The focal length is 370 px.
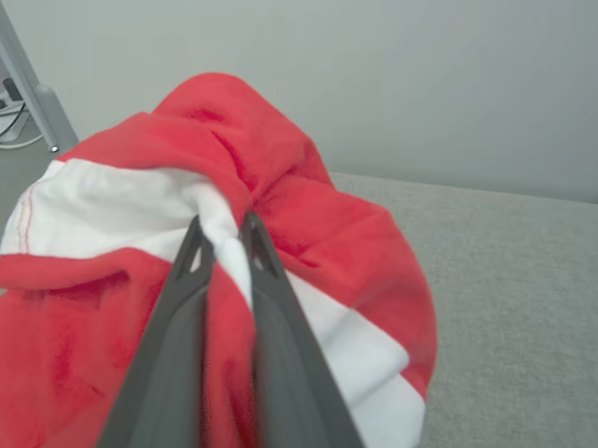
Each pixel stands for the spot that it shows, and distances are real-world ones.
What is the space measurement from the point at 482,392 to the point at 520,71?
42.1 cm

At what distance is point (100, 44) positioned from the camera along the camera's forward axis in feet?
1.700

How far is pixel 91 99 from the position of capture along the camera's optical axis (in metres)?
0.609

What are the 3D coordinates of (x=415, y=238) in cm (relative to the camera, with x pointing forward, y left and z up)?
(26.9, -7.8, -1.0)

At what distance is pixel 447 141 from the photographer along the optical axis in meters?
0.568

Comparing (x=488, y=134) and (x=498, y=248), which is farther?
(x=488, y=134)

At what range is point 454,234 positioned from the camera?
274 millimetres

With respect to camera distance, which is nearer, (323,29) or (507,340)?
(507,340)

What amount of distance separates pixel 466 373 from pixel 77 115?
2.402ft

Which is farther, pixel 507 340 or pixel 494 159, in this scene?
pixel 494 159

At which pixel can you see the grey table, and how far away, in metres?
(547, 316), 0.232 metres

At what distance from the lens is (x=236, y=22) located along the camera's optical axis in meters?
0.470

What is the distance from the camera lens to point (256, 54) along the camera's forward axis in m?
0.500

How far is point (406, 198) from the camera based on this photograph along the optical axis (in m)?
0.300

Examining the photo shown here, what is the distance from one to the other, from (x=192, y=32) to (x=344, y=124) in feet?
0.850

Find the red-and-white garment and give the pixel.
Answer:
[108,202]

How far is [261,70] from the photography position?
20.48 inches

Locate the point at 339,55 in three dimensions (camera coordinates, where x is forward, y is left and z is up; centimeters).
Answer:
(48.8, -5.3, 22.1)

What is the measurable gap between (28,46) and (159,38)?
25.7 cm
